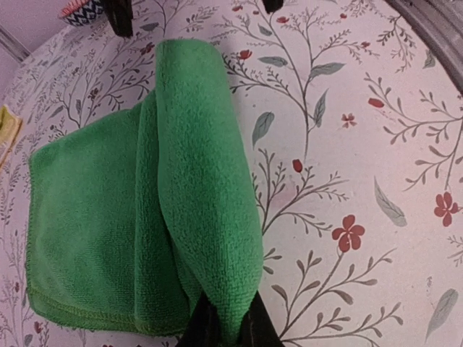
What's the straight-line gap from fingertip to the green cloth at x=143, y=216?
Around 58 mm.
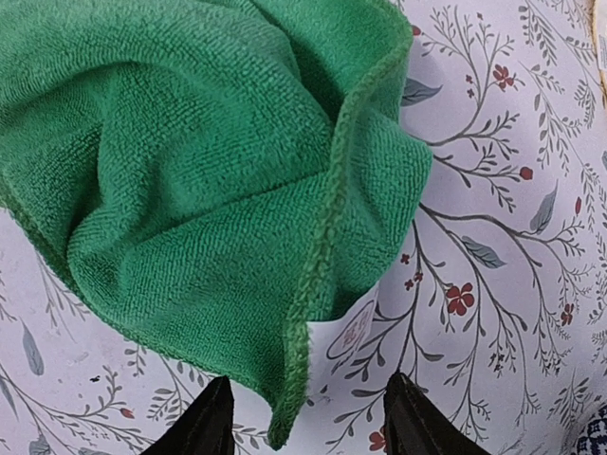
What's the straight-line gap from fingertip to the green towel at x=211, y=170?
Around 73 mm.
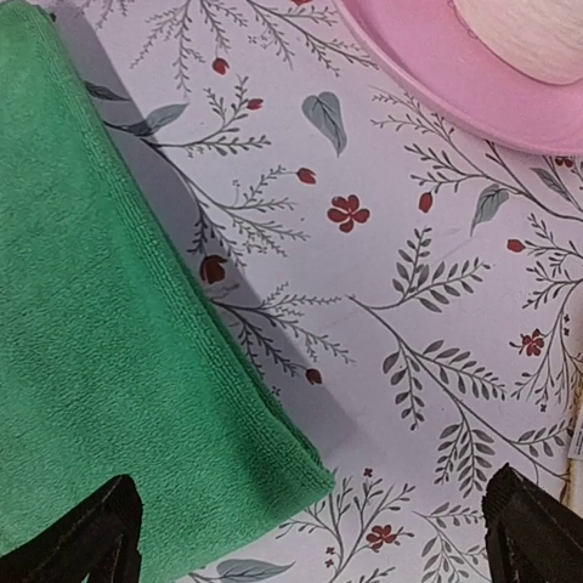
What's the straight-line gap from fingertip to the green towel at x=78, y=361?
Around 100 mm.
